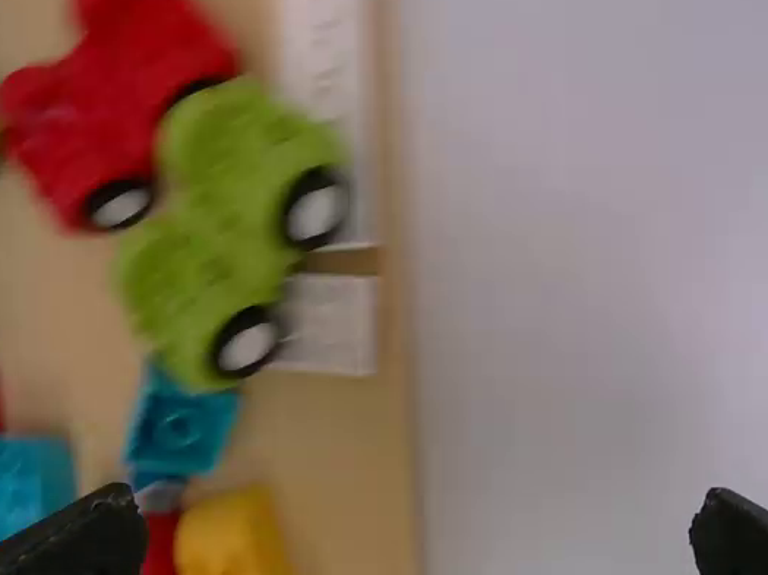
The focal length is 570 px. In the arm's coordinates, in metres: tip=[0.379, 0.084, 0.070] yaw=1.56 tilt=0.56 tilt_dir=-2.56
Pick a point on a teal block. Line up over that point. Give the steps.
Teal block: at (179, 420)
Where the gripper would land: (514, 416)
Gap right in the image ≈ -0.115 m
Gap up in the image ≈ -0.004 m
Image right, in the arm's axes = (cos(yaw), sin(yaw)) = (cos(1.56), sin(1.56)) = (0.011, 1.000)
Image up, in the arm's axes = (-sin(yaw), cos(yaw)) = (-1.000, 0.011)
Move = gap right × image right + gap up × image up = -0.115 × (0.011, 1.000) + (-0.004) × (-1.000, 0.011) = (0.003, -0.115) m
Goal = tip + move = (0.379, 0.084) + (0.003, -0.115) = (0.382, -0.031) m
Distance to move = √(0.003² + (-0.115)²) = 0.115 m
Lined up before moving (within 0.02 m)? 0.115 ≥ 0.02, so no
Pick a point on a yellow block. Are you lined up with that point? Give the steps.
Yellow block: at (242, 574)
Where the gripper would land: (514, 416)
Gap right in the image ≈ -0.090 m
Gap up in the image ≈ -0.056 m
Image right, in the arm's axes = (cos(yaw), sin(yaw)) = (cos(1.56), sin(1.56)) = (0.011, 1.000)
Image up, in the arm's axes = (-sin(yaw), cos(yaw)) = (-1.000, 0.011)
Move = gap right × image right + gap up × image up = -0.090 × (0.011, 1.000) + (-0.056) × (-1.000, 0.011) = (0.055, -0.091) m
Goal = tip + move = (0.379, 0.084) + (0.055, -0.091) = (0.434, -0.007) m
Distance to move = √(0.055² + (-0.091)²) = 0.106 m
Lined up (within 0.02 m)? 0.106 ≥ 0.02, so no
